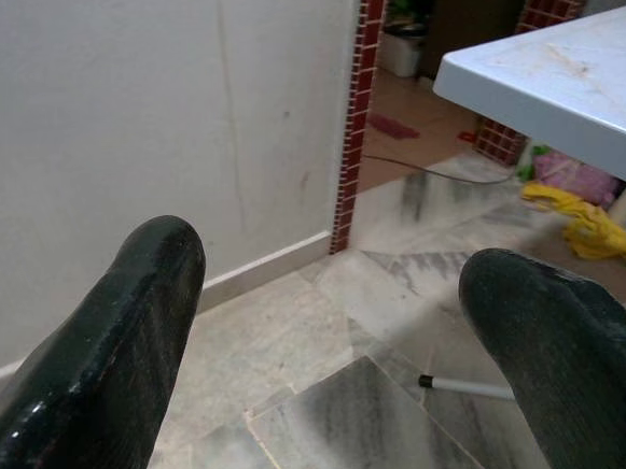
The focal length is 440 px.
[request] depth of the white pen at (465, 385)
No need to be exact. Say it as you would aloud.
[reply] Ninety-four centimetres.
[request] Quick one: the marble floor at (318, 403) nearer the lens than the spot at (481, 322)? Return a boolean.
[reply] False
[request] Give the depth of the spot at (401, 242) relative to the camera. No need to be exact. Say it as you would aloud.
[reply] One hundred thirty-three centimetres.
[request] Tell me how far it is between the white pen at (465, 385) and the spot at (223, 281). No need to be exact. Say it as you would aloud.
[reply] Sixty centimetres.
